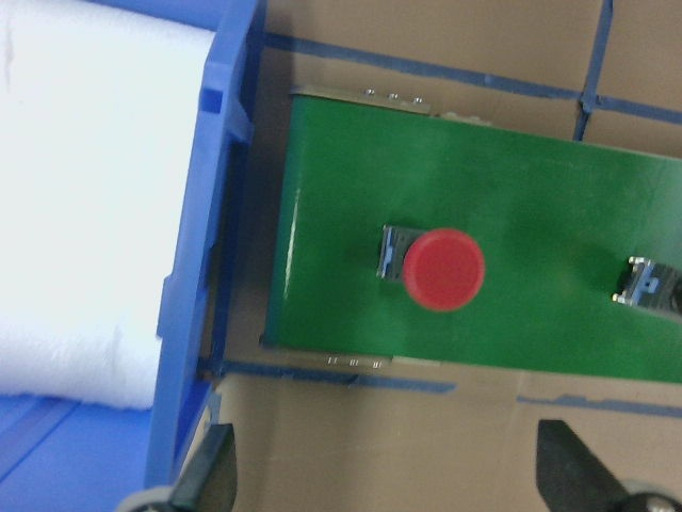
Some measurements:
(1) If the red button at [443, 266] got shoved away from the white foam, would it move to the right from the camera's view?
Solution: Yes
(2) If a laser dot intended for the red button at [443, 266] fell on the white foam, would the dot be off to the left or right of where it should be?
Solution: Left
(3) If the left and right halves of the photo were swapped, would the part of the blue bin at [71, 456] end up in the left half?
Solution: No
